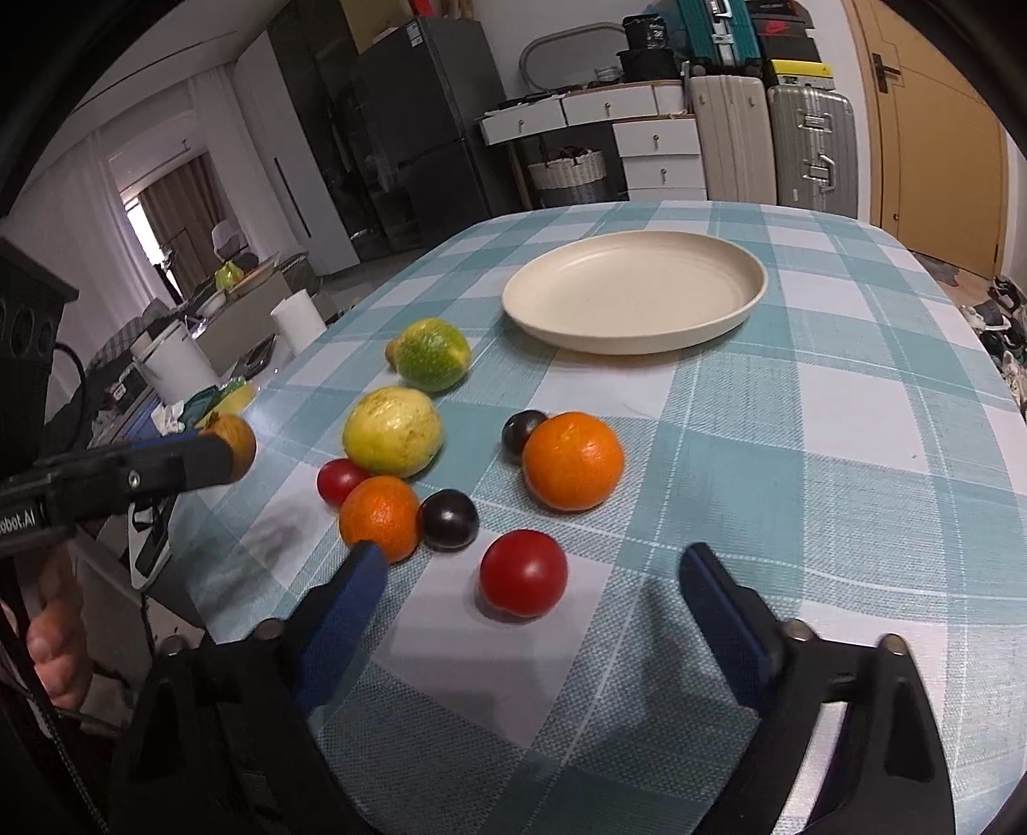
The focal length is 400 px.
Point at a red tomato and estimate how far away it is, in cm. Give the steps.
Location: (522, 575)
Opposite edges: (483, 557), (565, 587)
Size in pixels = √((565 - 483)² + (587 - 557)²) = 87 px
Physical size ≈ 3.3 cm
Distance from the camera = focal length · physical size / size in pixels = 400 · 3.3 / 87 = 15.2 cm
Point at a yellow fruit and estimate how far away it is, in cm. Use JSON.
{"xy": [393, 433], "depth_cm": 19.9}
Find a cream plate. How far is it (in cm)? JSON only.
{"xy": [622, 291], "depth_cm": 32.3}
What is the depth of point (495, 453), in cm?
22.1
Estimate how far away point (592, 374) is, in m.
0.25
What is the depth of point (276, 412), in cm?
32.7
